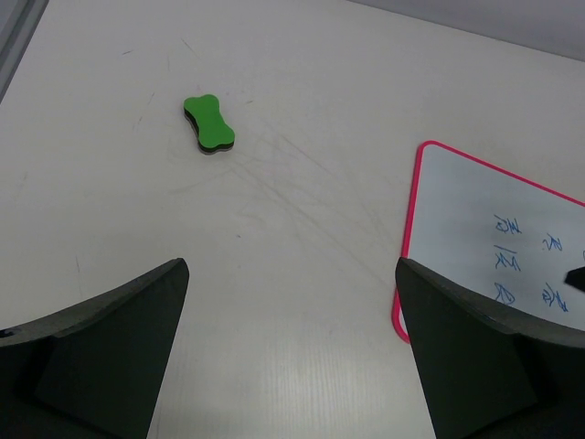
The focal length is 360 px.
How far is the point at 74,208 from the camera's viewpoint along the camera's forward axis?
1.139 feet

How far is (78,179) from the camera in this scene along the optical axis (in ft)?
1.18

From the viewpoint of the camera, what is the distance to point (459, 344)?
0.305 feet

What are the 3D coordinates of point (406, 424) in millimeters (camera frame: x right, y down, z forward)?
(105, 187, 333)

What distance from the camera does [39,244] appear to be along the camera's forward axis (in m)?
0.33

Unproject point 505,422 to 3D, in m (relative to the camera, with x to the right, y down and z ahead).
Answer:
(0.044, 0.041, 0.073)

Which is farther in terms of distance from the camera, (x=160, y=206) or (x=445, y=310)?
(x=160, y=206)

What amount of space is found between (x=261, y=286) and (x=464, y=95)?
17.46 inches

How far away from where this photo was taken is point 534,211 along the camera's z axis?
48.5 cm

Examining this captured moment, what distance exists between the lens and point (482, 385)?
0.08 meters

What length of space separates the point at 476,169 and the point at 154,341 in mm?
494

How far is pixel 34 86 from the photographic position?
0.39m

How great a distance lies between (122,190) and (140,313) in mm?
295

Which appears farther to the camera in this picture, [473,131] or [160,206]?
[473,131]

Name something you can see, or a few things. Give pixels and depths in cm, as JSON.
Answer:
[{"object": "eraser", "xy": [208, 123], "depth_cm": 40.7}]

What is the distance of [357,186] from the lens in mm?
434

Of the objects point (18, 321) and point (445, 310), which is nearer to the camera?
point (445, 310)

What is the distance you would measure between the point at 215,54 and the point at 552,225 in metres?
0.51
